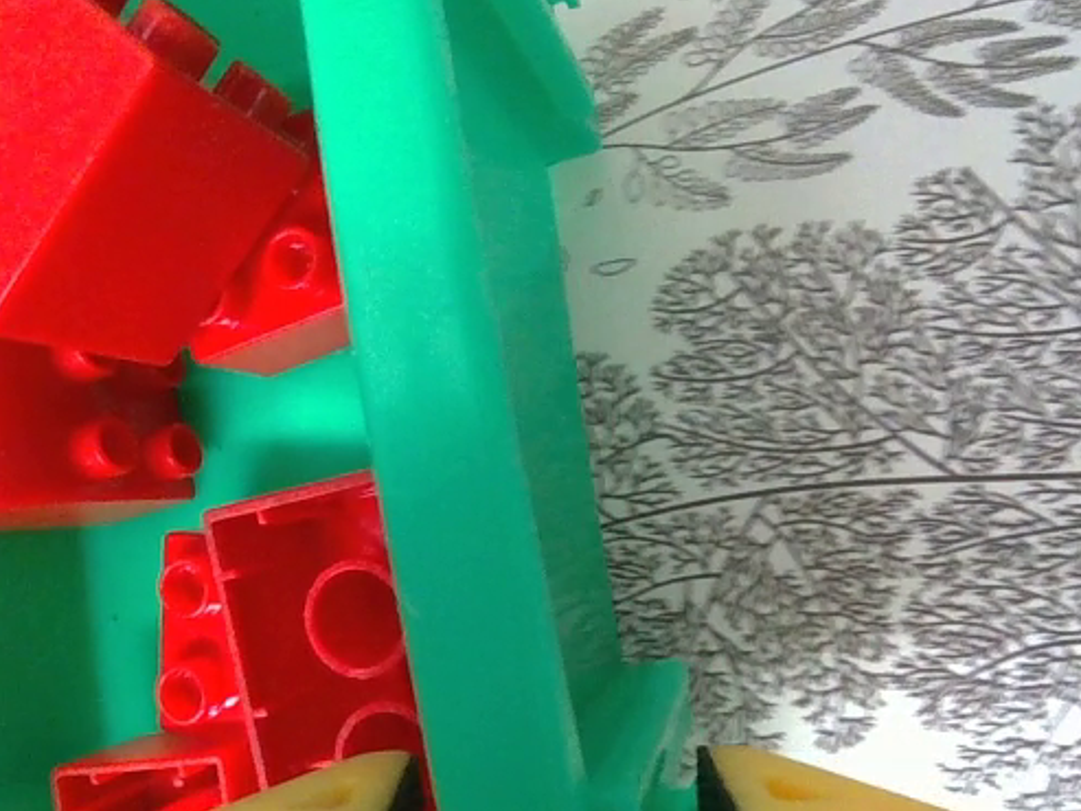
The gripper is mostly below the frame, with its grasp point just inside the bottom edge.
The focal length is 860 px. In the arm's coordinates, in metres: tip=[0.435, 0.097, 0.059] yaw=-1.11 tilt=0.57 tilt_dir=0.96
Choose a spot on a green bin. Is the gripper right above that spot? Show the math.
Green bin: pixel (454, 487)
Where the gripper would land: (558, 790)
Error right in the image ≈ 0.002 m
Error up in the image ≈ 0.033 m
Image right, in the arm's axes = (cos(yaw), sin(yaw)) = (cos(-1.11), sin(-1.11)) = (0.445, -0.896)
Image up, in the arm's axes = (-sin(yaw), cos(yaw)) = (0.896, 0.445)
Move = error right · image right + error up · image up = 0.002 · (0.445, -0.896) + 0.033 · (0.896, 0.445) = (0.030, 0.013) m
Target = tip + move = (0.435, 0.097) + (0.030, 0.013) = (0.465, 0.110) m
Distance to move = √(0.030² + 0.013²) = 0.033 m
Lined up (within 0.02 m)? 0.033 ≥ 0.02, so no
